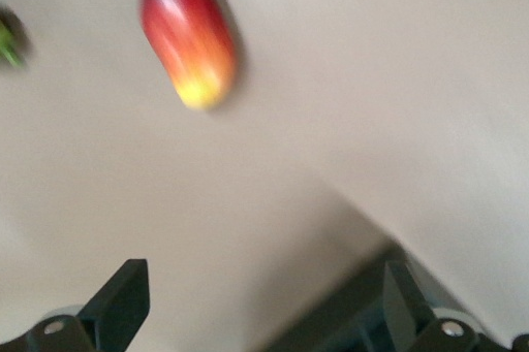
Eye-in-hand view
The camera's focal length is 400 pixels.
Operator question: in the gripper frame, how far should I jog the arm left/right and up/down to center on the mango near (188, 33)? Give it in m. Move the gripper 0.071 m left and 0.126 m up.
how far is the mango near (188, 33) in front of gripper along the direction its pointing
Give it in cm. It's 16.3 cm.
